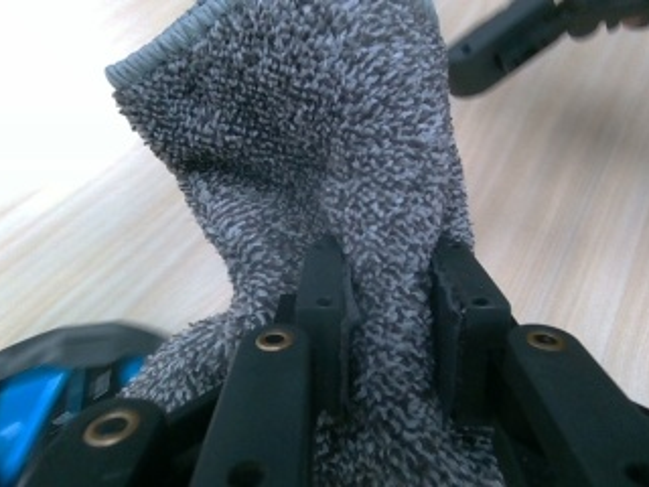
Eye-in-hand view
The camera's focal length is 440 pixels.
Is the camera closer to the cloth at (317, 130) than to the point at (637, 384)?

yep

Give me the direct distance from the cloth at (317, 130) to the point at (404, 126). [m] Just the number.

0.02

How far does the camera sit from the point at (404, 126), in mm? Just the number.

83

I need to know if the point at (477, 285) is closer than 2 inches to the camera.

nope

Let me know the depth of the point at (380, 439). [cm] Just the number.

8

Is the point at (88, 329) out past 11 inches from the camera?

nope

